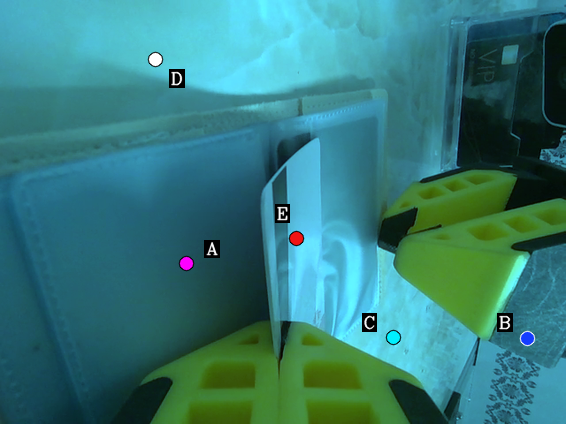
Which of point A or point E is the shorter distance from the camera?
point A

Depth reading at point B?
about 11.9 cm

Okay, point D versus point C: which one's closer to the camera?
point D

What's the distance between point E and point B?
about 9.2 cm

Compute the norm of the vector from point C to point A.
about 20.2 cm

